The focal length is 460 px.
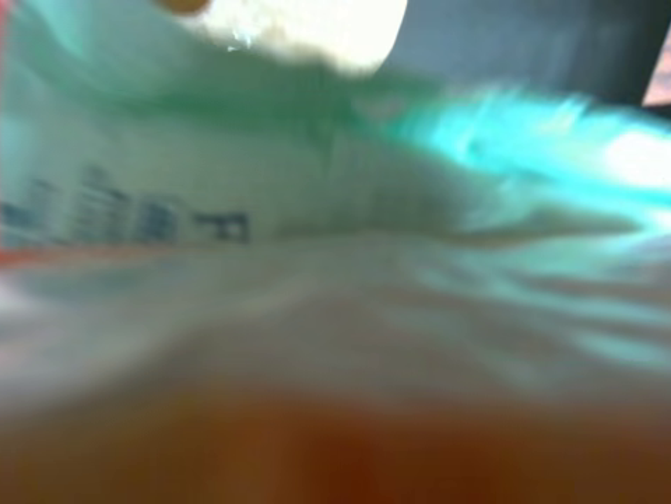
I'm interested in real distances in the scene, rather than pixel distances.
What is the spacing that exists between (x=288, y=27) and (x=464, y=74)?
54mm

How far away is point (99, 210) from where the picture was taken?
0.346ft

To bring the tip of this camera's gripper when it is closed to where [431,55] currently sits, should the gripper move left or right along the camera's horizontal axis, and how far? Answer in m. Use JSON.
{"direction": "right", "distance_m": 0.025}

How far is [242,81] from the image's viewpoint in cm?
10.9

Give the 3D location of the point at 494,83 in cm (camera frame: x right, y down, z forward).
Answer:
(4.8, -5.1, 13.4)

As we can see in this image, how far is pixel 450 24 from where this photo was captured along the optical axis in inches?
5.12

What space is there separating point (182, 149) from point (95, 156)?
1.9cm

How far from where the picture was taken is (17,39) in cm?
10.0

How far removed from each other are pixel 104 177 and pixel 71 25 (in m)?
0.03

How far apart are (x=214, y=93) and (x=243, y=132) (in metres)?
0.01

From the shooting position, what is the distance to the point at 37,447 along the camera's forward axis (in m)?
0.07

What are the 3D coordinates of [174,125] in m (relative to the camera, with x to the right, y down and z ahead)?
(-0.037, -0.029, 0.107)

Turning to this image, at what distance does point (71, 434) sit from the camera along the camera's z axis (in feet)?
0.23

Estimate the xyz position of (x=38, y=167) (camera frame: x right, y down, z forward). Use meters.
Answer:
(-0.066, -0.019, 0.103)

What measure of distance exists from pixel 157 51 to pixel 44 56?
0.02 metres

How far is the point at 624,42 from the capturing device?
0.13 meters

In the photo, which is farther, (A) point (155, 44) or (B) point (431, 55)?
(B) point (431, 55)

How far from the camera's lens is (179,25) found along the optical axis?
104mm

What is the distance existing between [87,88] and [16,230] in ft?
0.12

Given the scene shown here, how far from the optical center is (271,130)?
0.11 meters

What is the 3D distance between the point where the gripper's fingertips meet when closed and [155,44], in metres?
0.09
